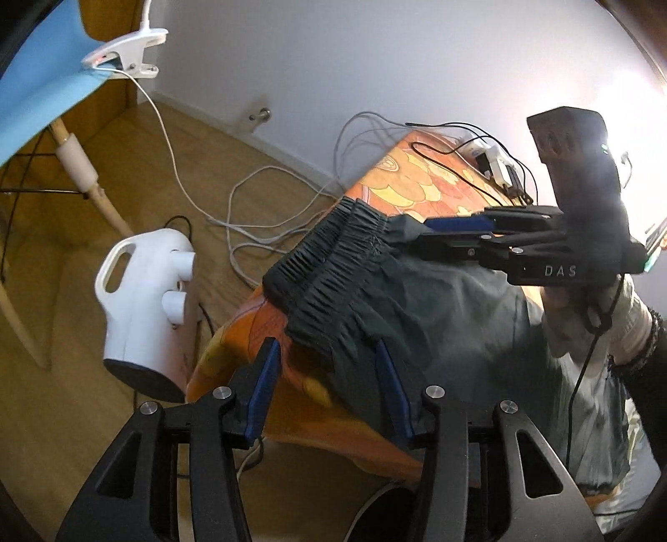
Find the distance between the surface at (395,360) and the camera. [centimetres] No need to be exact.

~9 cm.

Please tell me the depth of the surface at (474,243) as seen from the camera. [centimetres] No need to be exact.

~12 cm.

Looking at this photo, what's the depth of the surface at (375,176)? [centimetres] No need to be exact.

~26 cm.

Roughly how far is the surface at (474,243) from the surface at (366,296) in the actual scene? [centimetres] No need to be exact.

~7 cm.

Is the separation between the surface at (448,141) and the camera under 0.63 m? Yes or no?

Yes.

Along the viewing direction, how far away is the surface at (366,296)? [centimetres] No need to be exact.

~14 cm.

